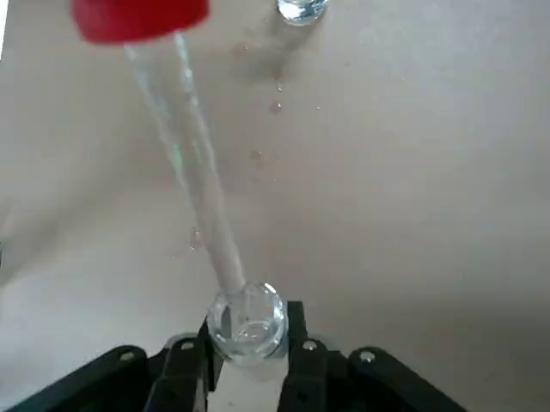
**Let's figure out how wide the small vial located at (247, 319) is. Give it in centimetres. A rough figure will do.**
3

